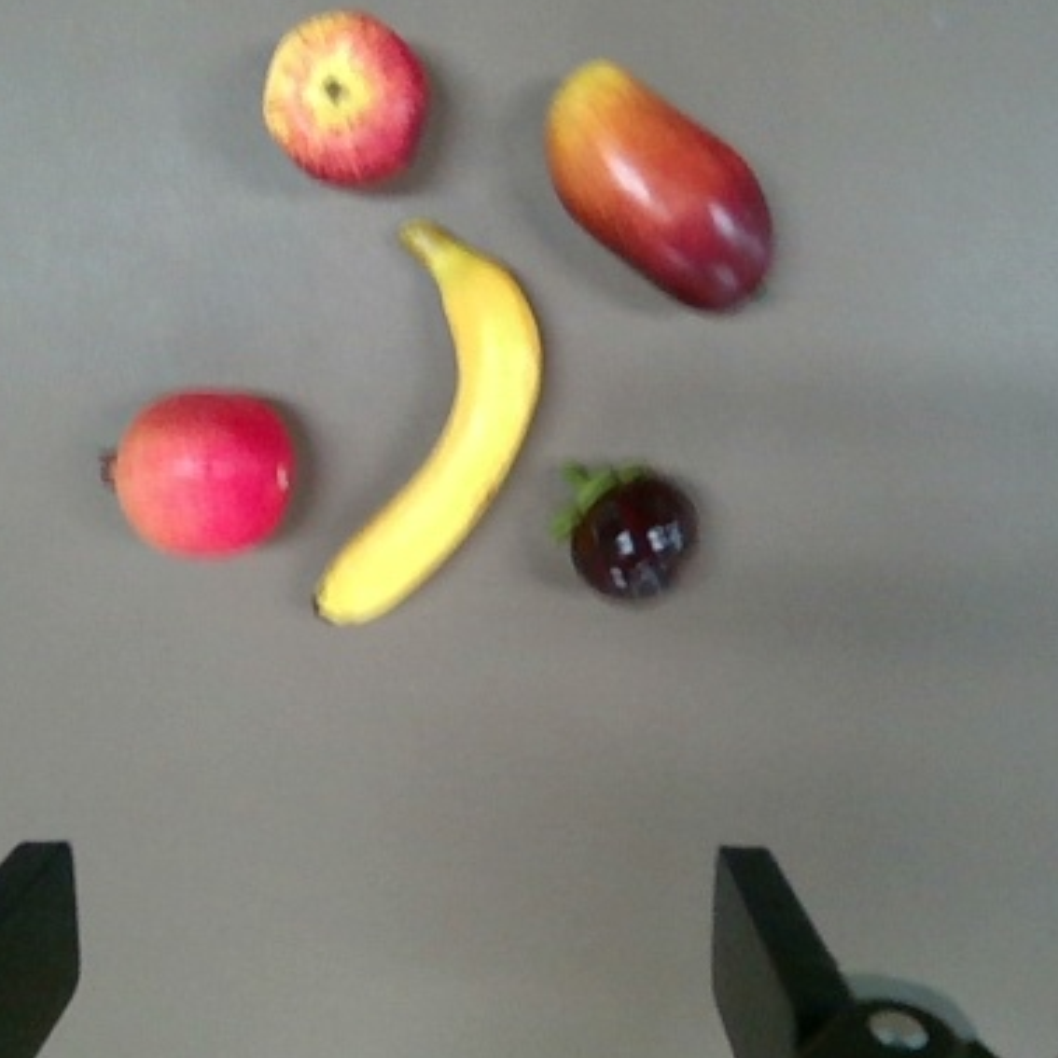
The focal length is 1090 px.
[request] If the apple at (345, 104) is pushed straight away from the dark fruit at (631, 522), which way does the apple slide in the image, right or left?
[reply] left
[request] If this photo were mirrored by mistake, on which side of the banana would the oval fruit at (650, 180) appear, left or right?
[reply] left
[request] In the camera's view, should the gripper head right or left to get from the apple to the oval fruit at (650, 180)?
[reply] right
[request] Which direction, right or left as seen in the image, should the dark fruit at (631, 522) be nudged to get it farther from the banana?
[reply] right
